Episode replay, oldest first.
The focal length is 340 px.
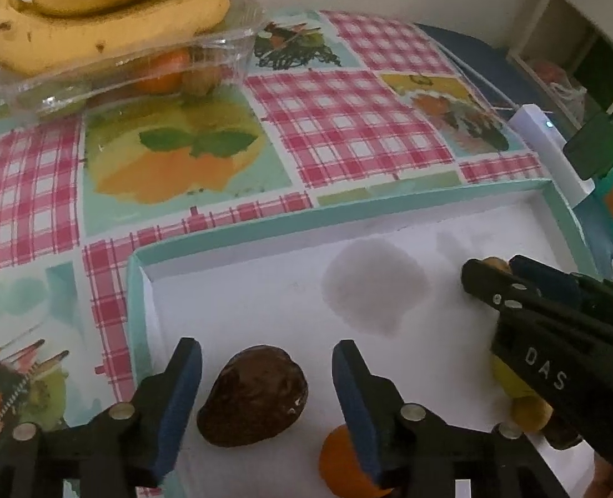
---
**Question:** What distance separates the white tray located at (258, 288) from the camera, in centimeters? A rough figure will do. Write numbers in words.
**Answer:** Sixteen centimetres

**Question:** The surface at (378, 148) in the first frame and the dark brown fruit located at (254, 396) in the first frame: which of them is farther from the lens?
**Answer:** The surface at (378, 148) in the first frame

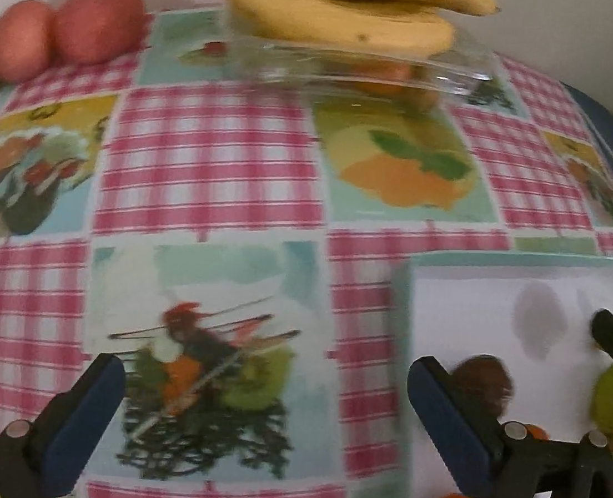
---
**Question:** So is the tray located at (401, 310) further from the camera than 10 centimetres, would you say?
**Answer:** Yes

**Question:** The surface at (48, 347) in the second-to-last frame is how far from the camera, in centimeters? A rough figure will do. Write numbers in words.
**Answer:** Twelve centimetres

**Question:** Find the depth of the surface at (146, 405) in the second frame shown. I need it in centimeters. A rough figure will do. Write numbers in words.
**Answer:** Thirteen centimetres

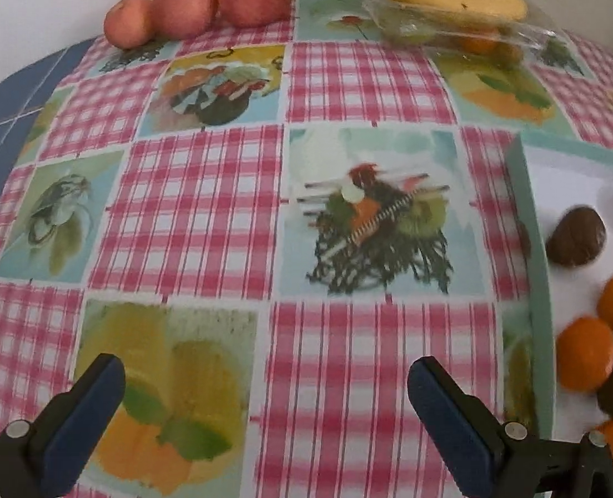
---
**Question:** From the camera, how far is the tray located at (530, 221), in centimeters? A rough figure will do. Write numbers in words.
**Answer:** Sixteen centimetres

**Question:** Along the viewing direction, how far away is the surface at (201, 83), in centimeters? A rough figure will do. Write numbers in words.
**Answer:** Twenty-six centimetres

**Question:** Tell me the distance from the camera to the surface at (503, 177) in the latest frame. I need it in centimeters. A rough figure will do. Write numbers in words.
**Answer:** Twenty centimetres

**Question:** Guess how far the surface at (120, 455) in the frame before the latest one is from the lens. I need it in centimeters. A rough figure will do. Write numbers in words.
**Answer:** Twelve centimetres

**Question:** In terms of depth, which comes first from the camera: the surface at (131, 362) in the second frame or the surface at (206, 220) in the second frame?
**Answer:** The surface at (131, 362) in the second frame

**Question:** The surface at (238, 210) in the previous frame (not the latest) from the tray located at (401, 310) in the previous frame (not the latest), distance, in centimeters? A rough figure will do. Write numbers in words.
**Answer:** Nine centimetres

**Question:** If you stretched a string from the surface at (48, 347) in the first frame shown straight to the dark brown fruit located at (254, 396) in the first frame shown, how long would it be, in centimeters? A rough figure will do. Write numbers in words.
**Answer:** Ten centimetres

